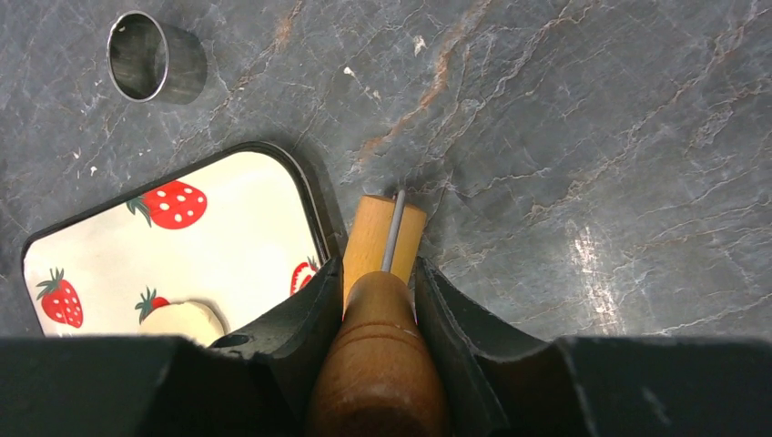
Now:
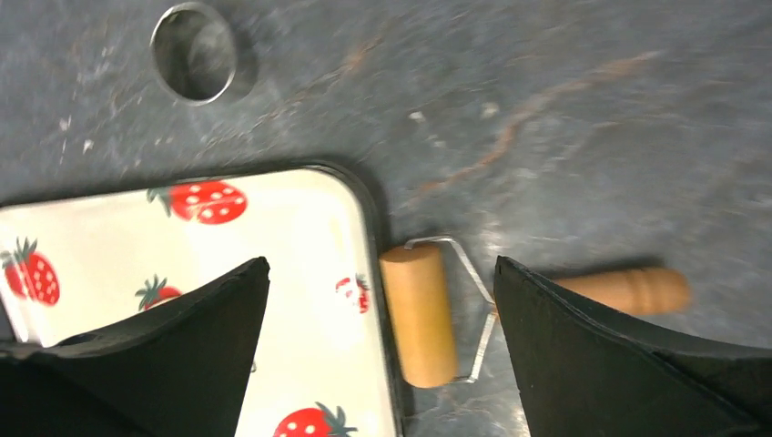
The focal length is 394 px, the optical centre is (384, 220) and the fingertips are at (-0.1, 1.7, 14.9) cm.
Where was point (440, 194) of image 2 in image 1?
[386, 149]
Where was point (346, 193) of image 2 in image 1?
[284, 169]
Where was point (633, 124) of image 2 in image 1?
[585, 14]
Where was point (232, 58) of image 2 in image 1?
[166, 49]
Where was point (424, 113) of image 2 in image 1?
[354, 66]
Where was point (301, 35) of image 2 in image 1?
[236, 21]
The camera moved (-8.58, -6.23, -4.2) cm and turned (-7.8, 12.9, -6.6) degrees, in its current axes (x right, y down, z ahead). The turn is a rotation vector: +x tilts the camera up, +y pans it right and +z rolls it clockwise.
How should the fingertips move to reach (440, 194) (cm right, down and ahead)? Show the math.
Match in image 1: (386, 149)
Lens distortion: small
Without the rotation = (386, 149) rotated by (7.8, -12.9, 6.6) degrees = (306, 85)
Parallax in x = 306 - 440 = -134 px
Pixels from centre = 306 - 384 = -78 px
Depth = (focal length * move right - pixels from centre * move ahead) / parallax = (394 * (-8.58) - (-78) * (-4.2)) / (-134) = (-3380.52 - 327.6) / (-134) = -3708.12 / (-134) = 27.7 cm
Right of the camera = (x - centre x) * depth / focal length = (440 - 384) * 27.7 / 394 = 3.9 cm
Down from the camera = (y - centre y) * depth / focal length = (194 - 220) * 27.7 / 394 = -1.8 cm
From the fingertips = (right, down, depth) - fingertips = (3.9, -1.8, 27.7) - (-0.1, 1.7, 14.9) = (4.0, -3.5, 12.8) cm
Between the fingers? no
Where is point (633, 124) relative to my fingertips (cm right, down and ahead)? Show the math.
Match in image 1: (585, 14)
Lens distortion: small
Without the rotation = (585, 14) rotated by (7.8, -12.9, 6.6) degrees = (518, -16)
Parallax in y = -16 - 124 = -140 px
Pixels from centre = -16 - 220 = -236 px
Depth = (focal length * move down - pixels from centre * move ahead) / parallax = (394 * (-6.23) - (-236) * (-4.2)) / (-140) = (-2454.62 - 991.2) / (-140) = -3445.82 / (-140) = 24.6 cm
Right of the camera: about 15.7 cm
Down from the camera: about -6.1 cm
From the fingertips = (right, down, depth) - fingertips = (15.7, -6.1, 24.6) - (-0.1, 1.7, 14.9) = (15.8, -7.8, 9.7) cm
Between the fingers? no
